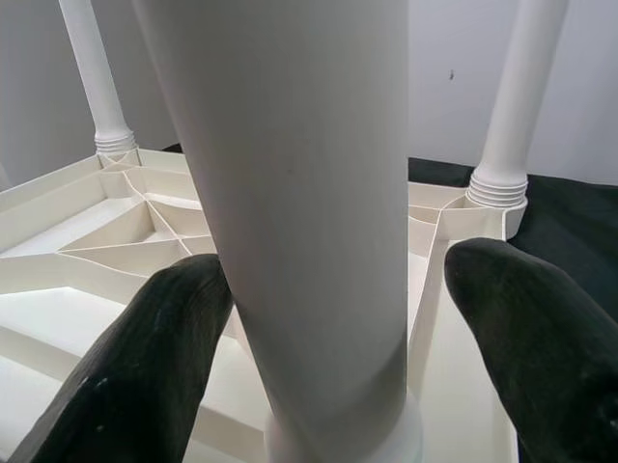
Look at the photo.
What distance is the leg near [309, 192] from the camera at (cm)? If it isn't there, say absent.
6.0 cm

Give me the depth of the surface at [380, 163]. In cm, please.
6.2 cm

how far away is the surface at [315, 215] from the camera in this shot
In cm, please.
6.1 cm

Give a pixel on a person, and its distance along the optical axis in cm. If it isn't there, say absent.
absent

